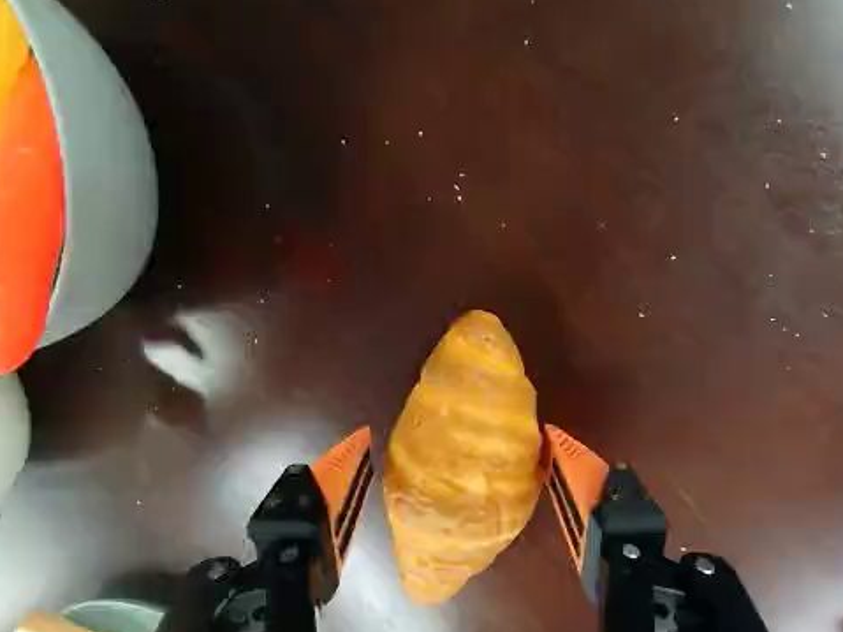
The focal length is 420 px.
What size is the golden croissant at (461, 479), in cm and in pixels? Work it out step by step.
True span: about 11.7 cm
Endpoints: (461, 317), (461, 585)
Apparent span = 585 - 317 = 268 px
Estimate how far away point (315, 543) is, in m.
0.126
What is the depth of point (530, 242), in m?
0.175
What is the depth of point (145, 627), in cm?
29.3
